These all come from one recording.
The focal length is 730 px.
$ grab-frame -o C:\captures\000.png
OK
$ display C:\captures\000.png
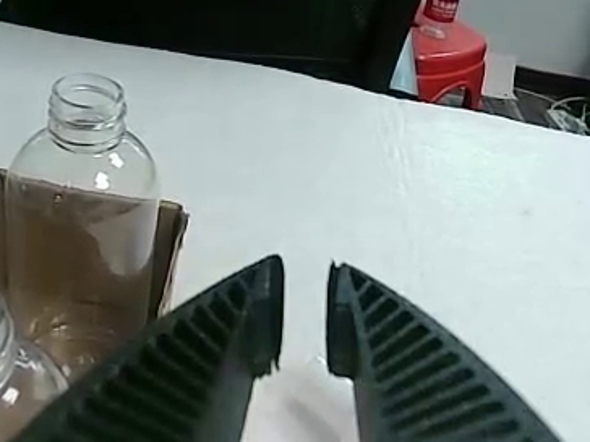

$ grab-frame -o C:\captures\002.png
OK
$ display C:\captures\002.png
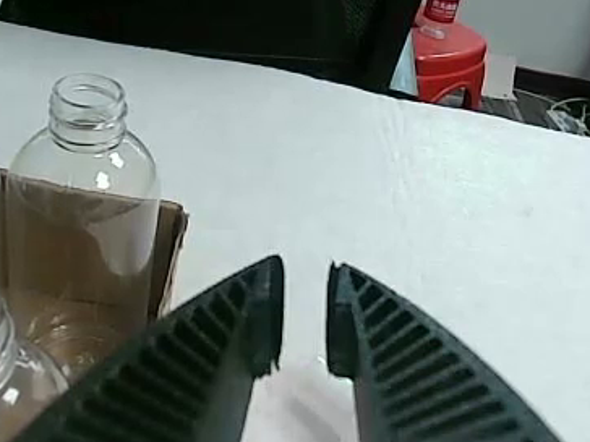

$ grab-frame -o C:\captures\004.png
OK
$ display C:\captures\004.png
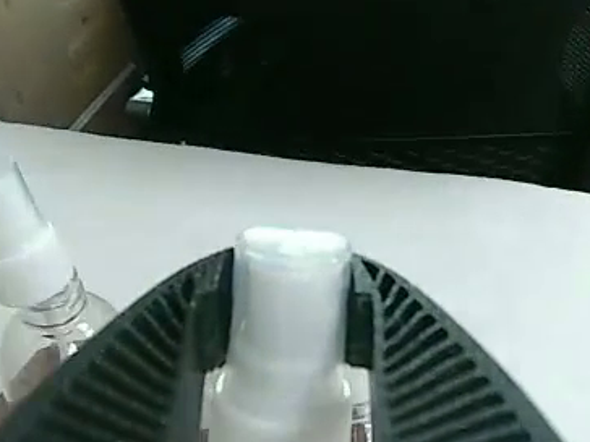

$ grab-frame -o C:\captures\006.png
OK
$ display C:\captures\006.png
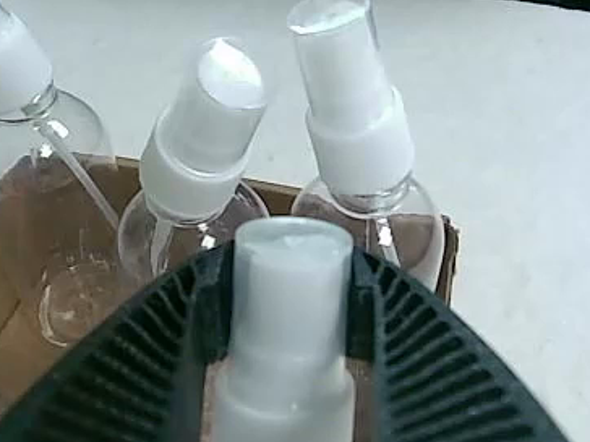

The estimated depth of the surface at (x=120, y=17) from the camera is 433 mm.
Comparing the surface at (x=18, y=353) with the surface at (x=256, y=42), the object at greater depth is the surface at (x=256, y=42).
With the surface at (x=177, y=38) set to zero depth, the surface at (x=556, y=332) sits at -129 mm.
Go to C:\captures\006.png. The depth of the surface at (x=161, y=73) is 395 mm.
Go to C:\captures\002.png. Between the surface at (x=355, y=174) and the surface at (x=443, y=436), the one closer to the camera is the surface at (x=443, y=436).
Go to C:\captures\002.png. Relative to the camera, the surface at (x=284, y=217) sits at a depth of 359 mm.
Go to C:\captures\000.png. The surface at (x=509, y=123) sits 477 mm from the camera.
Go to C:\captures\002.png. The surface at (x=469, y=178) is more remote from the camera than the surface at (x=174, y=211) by 153 mm.
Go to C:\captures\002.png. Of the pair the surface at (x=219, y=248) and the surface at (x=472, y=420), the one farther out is the surface at (x=219, y=248).
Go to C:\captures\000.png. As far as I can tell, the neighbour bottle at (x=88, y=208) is 212 mm from the camera.
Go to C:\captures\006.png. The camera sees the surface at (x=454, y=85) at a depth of 394 mm.
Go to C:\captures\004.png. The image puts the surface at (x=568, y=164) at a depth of 654 mm.
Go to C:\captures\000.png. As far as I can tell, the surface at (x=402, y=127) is 448 mm from the camera.
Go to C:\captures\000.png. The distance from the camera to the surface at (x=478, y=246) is 372 mm.
